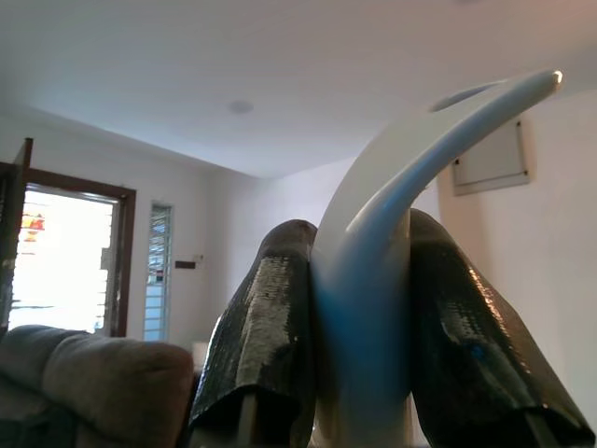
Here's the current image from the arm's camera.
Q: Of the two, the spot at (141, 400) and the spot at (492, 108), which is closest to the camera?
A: the spot at (492, 108)
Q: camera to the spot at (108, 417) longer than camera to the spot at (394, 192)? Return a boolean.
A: true
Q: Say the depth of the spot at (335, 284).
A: 6.5 cm
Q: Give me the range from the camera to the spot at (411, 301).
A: 6.7 cm
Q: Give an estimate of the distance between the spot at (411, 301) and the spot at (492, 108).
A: 3.5 cm
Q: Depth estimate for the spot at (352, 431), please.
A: 7.4 cm
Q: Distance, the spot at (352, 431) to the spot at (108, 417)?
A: 96.9 cm
